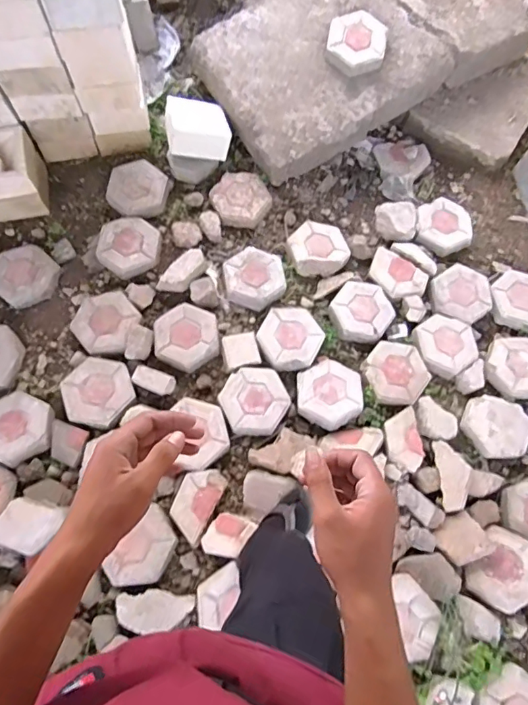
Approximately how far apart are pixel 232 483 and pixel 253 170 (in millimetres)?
1148

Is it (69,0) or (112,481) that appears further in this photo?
(69,0)

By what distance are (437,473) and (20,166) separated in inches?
64.42

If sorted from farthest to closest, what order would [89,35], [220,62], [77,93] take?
[220,62] > [77,93] > [89,35]

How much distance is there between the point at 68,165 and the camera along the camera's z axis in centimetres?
187.5

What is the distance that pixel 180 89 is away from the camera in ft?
6.420

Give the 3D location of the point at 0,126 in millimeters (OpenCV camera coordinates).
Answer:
(-886, -760, 1672)

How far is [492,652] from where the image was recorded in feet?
4.150

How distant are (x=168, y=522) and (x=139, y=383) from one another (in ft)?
1.365

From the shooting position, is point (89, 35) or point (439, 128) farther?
point (439, 128)

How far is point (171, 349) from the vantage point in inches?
62.03

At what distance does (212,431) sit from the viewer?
4.762ft

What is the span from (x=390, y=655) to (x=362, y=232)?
1.616 m

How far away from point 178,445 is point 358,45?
1722 millimetres

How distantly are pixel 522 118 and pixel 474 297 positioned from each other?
2.620ft

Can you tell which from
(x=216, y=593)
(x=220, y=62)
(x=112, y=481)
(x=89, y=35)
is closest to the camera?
(x=112, y=481)

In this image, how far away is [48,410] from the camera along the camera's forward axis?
147.7 cm

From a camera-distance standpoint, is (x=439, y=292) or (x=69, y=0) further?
(x=439, y=292)

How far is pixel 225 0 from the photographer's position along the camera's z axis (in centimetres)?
216.5

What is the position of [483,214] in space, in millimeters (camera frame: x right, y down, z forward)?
(825, -518, 1869)

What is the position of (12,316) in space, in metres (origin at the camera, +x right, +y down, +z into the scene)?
(-0.825, -0.118, 1.633)

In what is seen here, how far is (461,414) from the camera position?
1586 mm

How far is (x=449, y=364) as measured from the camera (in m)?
1.604
